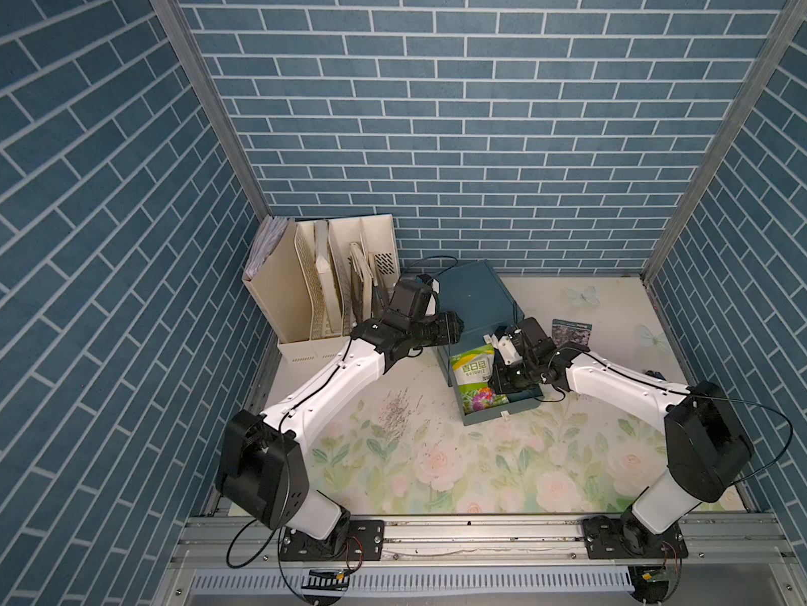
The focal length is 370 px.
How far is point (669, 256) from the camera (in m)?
1.176
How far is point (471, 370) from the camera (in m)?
0.896
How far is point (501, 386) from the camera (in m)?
0.779
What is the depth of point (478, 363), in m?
0.900
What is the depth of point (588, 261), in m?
1.238
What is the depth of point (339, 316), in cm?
102.0
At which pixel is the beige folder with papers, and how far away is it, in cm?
(275, 268), 84.7 cm
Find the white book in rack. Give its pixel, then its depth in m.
(324, 262), 0.889 m
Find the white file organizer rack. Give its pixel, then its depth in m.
(356, 269), 0.959 m
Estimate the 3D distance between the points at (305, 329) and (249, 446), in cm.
57.2
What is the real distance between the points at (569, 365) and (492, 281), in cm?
36.4
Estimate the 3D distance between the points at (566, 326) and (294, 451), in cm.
85.5
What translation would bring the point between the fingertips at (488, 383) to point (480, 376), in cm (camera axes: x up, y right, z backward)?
1.4, -1.7, -0.9
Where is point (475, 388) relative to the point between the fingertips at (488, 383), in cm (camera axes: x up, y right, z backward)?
-1.1, -3.0, 0.9
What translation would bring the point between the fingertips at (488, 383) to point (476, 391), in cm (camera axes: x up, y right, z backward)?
-1.8, -2.8, 0.6
